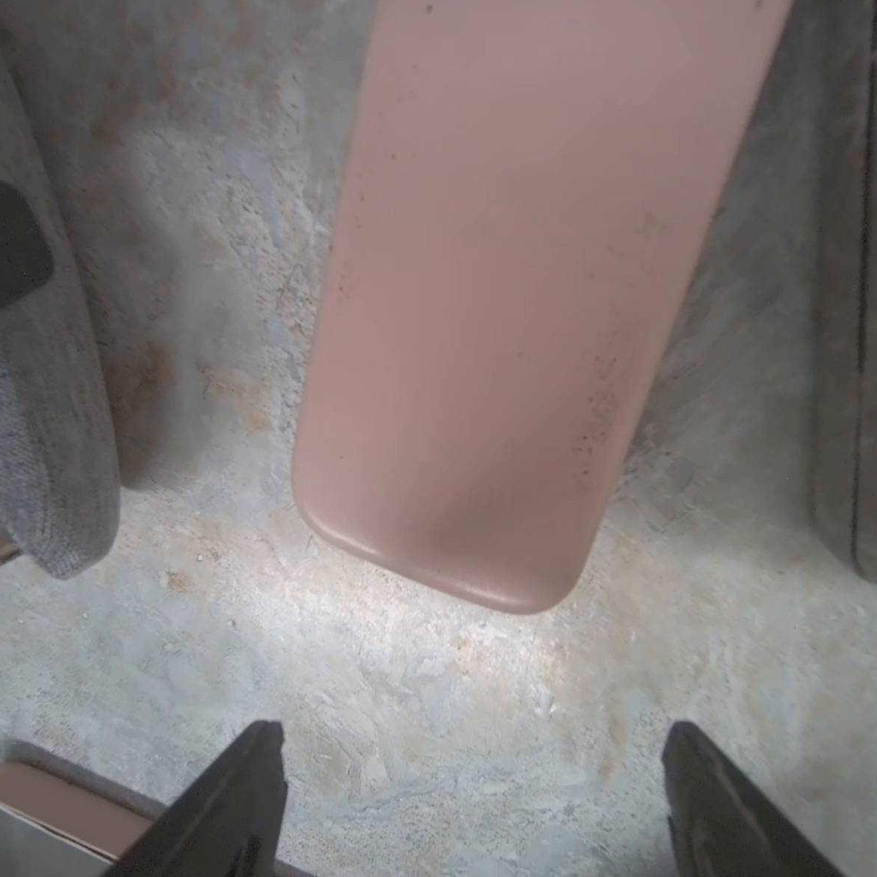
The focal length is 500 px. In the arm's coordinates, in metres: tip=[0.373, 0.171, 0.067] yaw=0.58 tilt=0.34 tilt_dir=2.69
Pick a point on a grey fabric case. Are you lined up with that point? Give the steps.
Grey fabric case: pixel (33, 416)
Spot straight below the gripper: (505, 609)
Offset right in the image ≈ -0.094 m
Offset up in the image ≈ 0.054 m
Image right, in the arm's axes = (cos(yaw), sin(yaw)) = (cos(0.58), sin(0.58)) = (0.836, 0.548)
Image up, in the arm's axes = (-sin(yaw), cos(yaw)) = (-0.548, 0.836)
Move = offset right × image right + offset up × image up = -0.094 × (0.836, 0.548) + 0.054 × (-0.548, 0.836) = (-0.108, -0.006) m
New position = tip + move = (0.373, 0.171) + (-0.108, -0.006) = (0.265, 0.165) m
Length of the move = √((-0.108)² + (-0.006)²) = 0.108 m
Lined up (within 0.02 m)? 0.108 ≥ 0.02, so no
